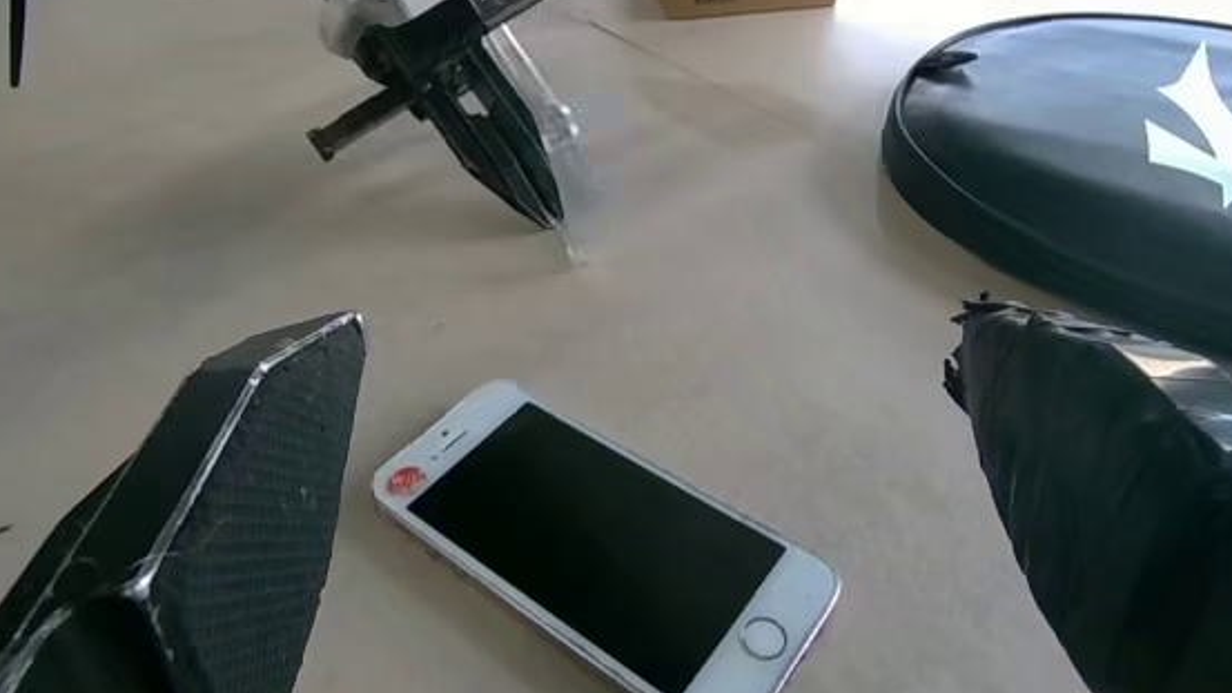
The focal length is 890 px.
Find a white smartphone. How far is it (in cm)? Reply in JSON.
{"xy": [685, 600], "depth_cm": 21.2}
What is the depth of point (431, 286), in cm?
32.0
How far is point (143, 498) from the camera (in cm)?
6.3
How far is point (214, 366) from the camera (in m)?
0.08
